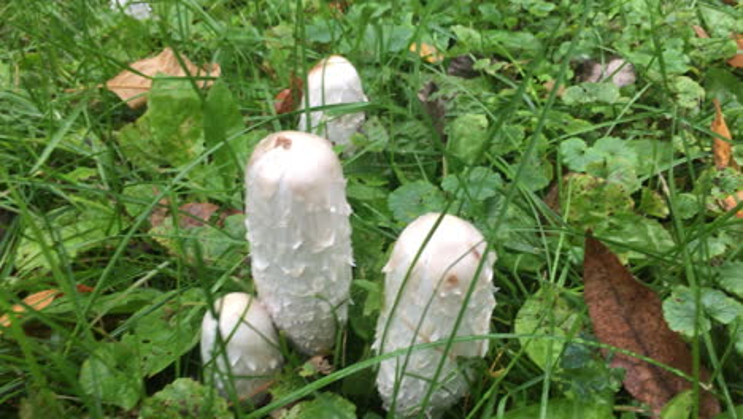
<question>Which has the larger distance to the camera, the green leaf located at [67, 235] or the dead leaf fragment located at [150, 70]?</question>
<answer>Farther: the dead leaf fragment</answer>
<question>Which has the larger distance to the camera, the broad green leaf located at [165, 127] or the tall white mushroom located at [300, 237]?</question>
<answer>Farther: the broad green leaf</answer>
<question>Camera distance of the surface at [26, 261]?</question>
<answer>About 48.1 cm.</answer>
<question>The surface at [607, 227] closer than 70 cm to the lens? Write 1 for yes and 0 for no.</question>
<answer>1</answer>
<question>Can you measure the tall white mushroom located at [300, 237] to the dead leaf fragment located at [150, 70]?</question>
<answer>Just about 27.4 cm.</answer>
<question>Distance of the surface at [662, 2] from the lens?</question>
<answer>67.2 cm from the camera.</answer>
